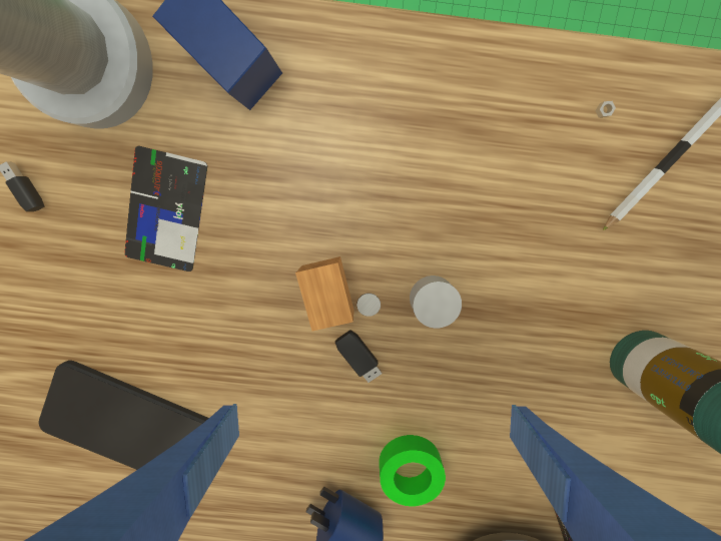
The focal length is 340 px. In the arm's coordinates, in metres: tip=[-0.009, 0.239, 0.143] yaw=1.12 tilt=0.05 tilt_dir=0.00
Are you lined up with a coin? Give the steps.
Coin: at (369, 305)
Spot straight below the gripper: (367, 298)
Error right in the image ≈ 0.001 m
Error up in the image ≈ -0.006 m
Image right, in the arm's axes = (cos(yaw), sin(yaw)) = (cos(1.12), sin(1.12)) = (0.436, 0.900)
Image up, in the arm's axes = (-sin(yaw), cos(yaw)) = (-0.900, 0.436)
Move = error right * image right + error up * image up = 0.001 * (0.436, 0.900) + (-0.006) * (-0.900, 0.436) = (0.006, -0.002) m
Target = tip + move = (-0.009, 0.239) + (0.006, -0.002) = (-0.003, 0.237) m
Distance to move = sqrt(0.006^2 + (-0.002)^2) = 0.006 m
Lined up (within 0.02 m)? 0.006 < 0.02, so yes
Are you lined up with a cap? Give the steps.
Cap: at (435, 302)
Spot straight below the gripper: (367, 298)
Error right in the image ≈ 0.050 m
Error up in the image ≈ 0.002 m
Image right, in the arm's axes = (cos(yaw), sin(yaw)) = (cos(1.12), sin(1.12)) = (0.436, 0.900)
Image up, in the arm's axes = (-sin(yaw), cos(yaw)) = (-0.900, 0.436)
Move = error right * image right + error up * image up = 0.050 * (0.436, 0.900) + 0.002 * (-0.900, 0.436) = (0.020, 0.046) m
Target = tip + move = (-0.009, 0.239) + (0.020, 0.046) = (0.011, 0.285) m
Distance to move = sqrt(0.020^2 + 0.046^2) = 0.050 m
Lined up (within 0.02 m)? 0.050 >= 0.02, so no
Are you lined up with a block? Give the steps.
Block: at (325, 294)
Spot straight below the gripper: (367, 298)
Error right in the image ≈ -0.030 m
Error up in the image ≈ 0.011 m
Image right, in the arm's axes = (cos(yaw), sin(yaw)) = (cos(1.12), sin(1.12)) = (0.436, 0.900)
Image up, in the arm's axes = (-sin(yaw), cos(yaw)) = (-0.900, 0.436)
Move = error right * image right + error up * image up = -0.030 * (0.436, 0.900) + 0.011 * (-0.900, 0.436) = (-0.023, -0.022) m
Target = tip + move = (-0.009, 0.239) + (-0.023, -0.022) = (-0.032, 0.217) m
Distance to move = sqrt((-0.023)^2 + (-0.022)^2) = 0.032 m
Lined up (within 0.02 m)? 0.032 >= 0.02, so no
